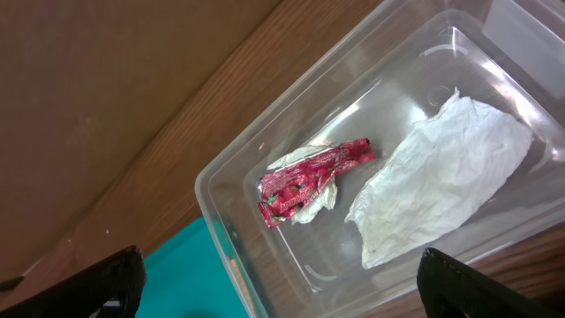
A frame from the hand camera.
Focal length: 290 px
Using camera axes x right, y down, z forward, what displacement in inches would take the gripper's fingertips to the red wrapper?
(0.5, -0.2, 8.7)
